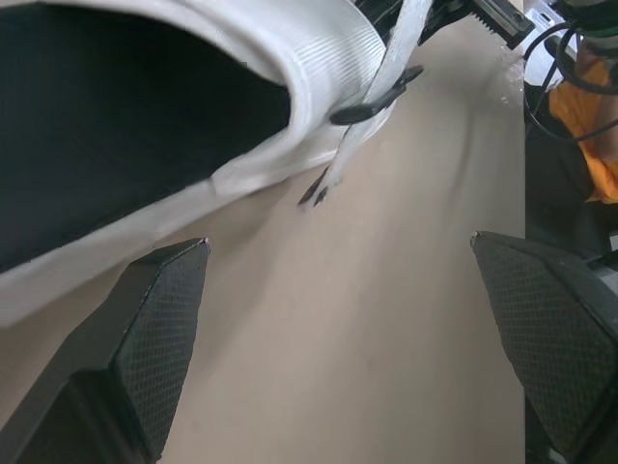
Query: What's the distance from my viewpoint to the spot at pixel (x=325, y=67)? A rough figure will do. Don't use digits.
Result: One hundred five millimetres.
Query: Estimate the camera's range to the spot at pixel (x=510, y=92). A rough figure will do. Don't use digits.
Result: Three hundred thirty-three millimetres.
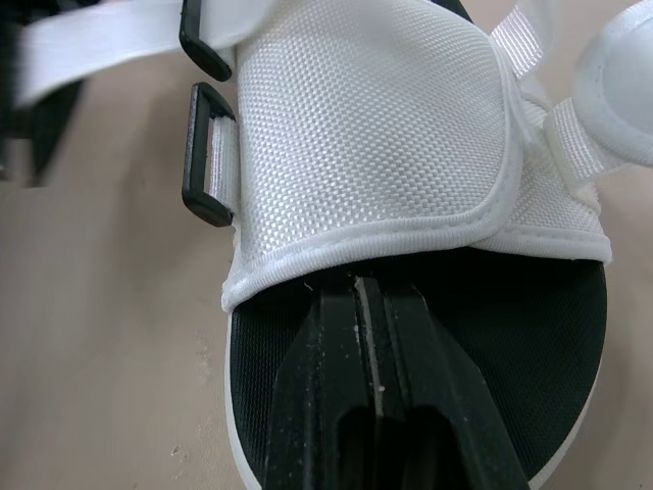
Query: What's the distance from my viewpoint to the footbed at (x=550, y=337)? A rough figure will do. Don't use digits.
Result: One hundred three millimetres.
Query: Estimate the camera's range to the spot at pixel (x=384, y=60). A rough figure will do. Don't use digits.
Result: One hundred four millimetres.
